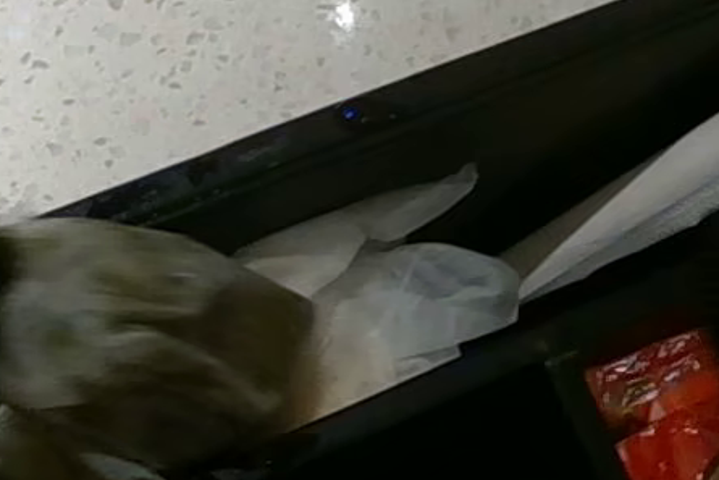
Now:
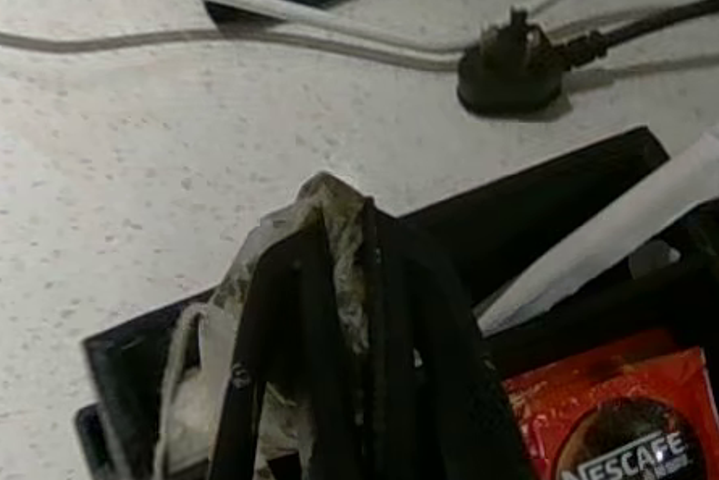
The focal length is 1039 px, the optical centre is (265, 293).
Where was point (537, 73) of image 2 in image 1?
out of view
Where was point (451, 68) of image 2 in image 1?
out of view
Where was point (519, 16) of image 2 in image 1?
out of view
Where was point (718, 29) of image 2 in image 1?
out of view
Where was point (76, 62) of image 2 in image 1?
out of view
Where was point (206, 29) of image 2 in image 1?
out of view
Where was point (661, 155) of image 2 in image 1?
out of view
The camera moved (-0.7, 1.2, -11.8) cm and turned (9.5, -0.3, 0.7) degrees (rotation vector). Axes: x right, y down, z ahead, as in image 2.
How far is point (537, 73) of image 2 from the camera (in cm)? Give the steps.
Match in image 1: out of view, so can't triangulate
Estimated depth: about 39.0 cm
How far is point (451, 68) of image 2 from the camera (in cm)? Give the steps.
Match in image 1: out of view, so can't triangulate
Estimated depth: about 41.1 cm
